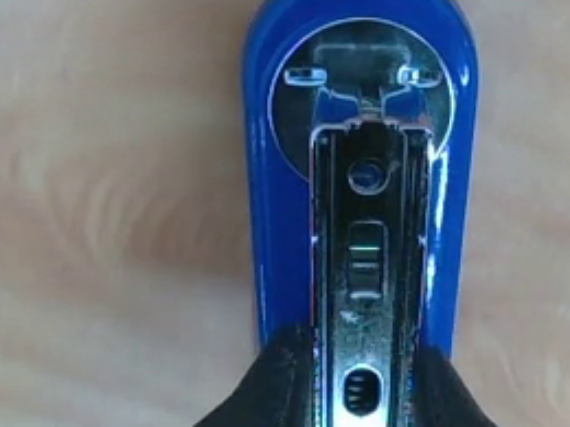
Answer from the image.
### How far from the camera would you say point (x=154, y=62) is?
137 millimeters

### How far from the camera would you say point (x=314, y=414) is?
105 millimeters

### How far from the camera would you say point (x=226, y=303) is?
159 millimeters

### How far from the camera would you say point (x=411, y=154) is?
113 millimeters

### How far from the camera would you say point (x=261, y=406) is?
108 millimeters

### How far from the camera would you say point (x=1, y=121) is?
138 millimeters

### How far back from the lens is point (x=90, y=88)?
138 millimeters

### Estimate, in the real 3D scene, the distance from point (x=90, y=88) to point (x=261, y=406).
59 millimeters

